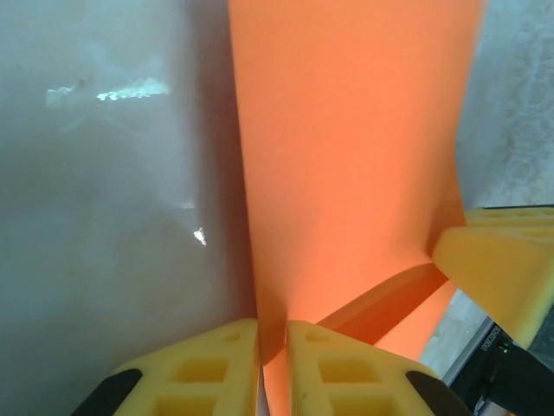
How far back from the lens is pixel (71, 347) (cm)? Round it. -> 7
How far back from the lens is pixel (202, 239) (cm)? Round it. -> 8
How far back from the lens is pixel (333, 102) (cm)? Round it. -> 10
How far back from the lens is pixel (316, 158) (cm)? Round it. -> 10
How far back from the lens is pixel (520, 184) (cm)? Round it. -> 28
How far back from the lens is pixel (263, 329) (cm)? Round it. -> 10
